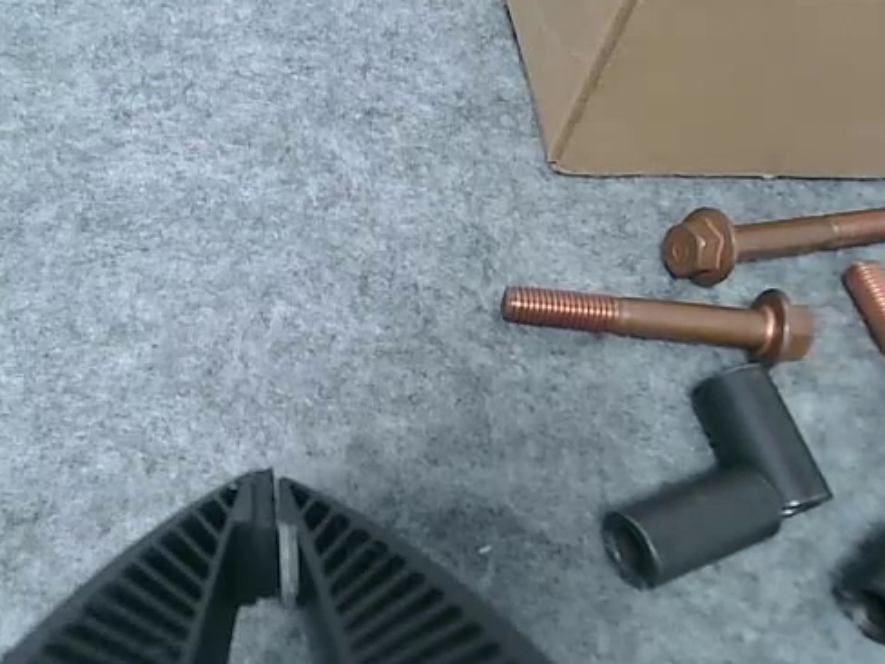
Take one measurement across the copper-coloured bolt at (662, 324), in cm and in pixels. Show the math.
Real span: about 7.3 cm
Endpoints: (512, 322), (813, 327)
Apparent span = sqrt((813 - 512)^2 + (327 - 322)^2) = 301 px
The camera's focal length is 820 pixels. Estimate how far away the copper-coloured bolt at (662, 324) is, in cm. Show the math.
Distance from the camera = focal length * real span / apparent span = 820 * 7.3 / 301 = 19.9 cm
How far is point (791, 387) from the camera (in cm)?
21.3
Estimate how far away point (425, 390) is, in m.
0.203
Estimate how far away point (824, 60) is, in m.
0.206
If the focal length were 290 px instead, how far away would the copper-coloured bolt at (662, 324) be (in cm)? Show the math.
Distance from the camera = focal length * real span / apparent span = 290 * 7.3 / 301 = 7.0 cm
